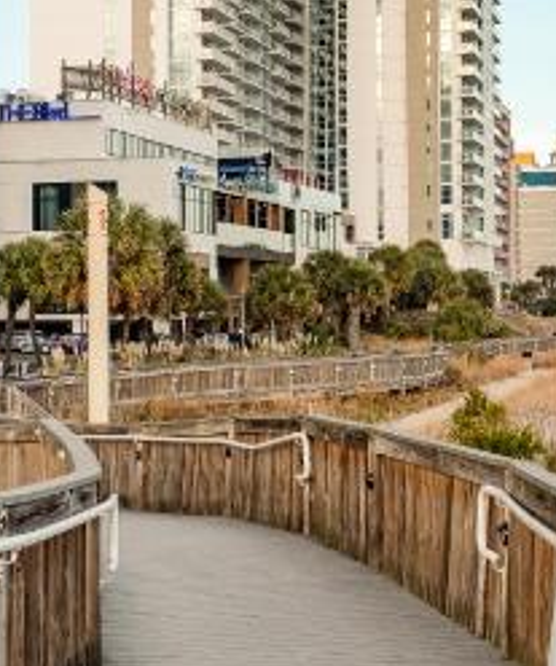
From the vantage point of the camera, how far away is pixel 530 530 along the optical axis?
8.99m

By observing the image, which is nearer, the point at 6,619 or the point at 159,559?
the point at 6,619

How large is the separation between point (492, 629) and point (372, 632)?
3.04 ft

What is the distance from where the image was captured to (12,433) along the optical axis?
644 inches

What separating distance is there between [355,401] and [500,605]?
3294 cm

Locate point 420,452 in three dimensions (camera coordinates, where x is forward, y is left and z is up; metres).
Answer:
(12.39, -1.13, -0.95)

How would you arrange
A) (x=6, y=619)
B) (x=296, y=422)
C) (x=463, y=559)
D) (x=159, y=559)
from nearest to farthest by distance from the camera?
(x=6, y=619)
(x=463, y=559)
(x=159, y=559)
(x=296, y=422)

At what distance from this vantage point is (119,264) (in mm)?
68333

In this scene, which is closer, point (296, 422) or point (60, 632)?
point (60, 632)

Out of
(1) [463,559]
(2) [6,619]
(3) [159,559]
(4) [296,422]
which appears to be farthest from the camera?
(4) [296,422]

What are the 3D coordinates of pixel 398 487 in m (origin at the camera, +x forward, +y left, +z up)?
(13.43, -1.04, -1.32)

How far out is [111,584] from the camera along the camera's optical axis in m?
13.4

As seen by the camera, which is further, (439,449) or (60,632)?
(439,449)

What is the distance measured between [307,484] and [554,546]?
8624 mm

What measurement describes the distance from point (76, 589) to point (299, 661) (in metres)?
1.69

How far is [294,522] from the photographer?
1704 centimetres

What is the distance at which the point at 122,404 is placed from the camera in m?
36.2

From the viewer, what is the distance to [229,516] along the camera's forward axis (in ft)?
60.9

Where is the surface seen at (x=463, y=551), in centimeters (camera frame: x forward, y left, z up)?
(1135, -134, -158)

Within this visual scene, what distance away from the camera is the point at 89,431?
68.4ft

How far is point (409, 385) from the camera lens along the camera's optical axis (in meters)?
50.3

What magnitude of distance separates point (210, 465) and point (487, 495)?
367 inches

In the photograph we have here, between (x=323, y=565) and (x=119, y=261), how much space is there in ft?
180
